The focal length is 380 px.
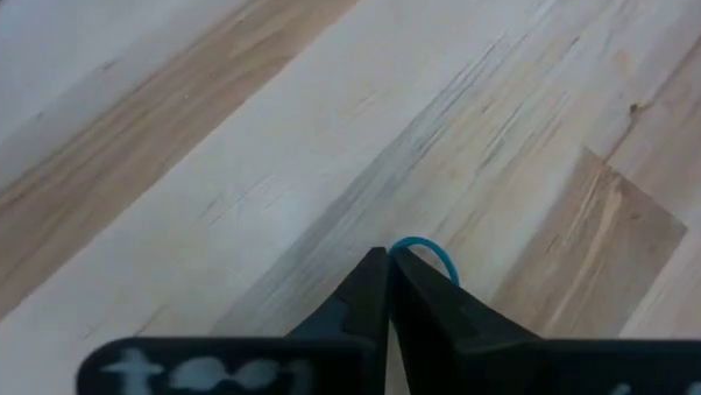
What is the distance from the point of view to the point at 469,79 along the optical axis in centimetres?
12.0

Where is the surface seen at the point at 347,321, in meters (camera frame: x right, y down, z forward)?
(0.000, 0.021, 0.065)

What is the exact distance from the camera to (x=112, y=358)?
3.6 cm

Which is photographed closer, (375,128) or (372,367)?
(372,367)

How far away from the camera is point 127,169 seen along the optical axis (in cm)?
11.3

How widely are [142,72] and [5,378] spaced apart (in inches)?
3.66

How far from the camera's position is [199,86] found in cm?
11.9

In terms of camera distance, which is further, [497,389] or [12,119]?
[12,119]

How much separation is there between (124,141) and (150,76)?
0.022 meters

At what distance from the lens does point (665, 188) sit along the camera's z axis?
4.49 inches

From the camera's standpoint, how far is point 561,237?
11.1 centimetres

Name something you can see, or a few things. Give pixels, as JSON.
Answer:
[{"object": "blue band", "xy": [426, 252]}]

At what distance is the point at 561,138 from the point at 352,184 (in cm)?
6.8

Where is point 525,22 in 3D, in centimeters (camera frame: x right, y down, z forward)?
(5.9, -5.8, 12.4)

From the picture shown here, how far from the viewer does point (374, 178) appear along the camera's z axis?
113 millimetres

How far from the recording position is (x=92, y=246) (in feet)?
0.356

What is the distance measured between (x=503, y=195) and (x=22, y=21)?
16.1cm
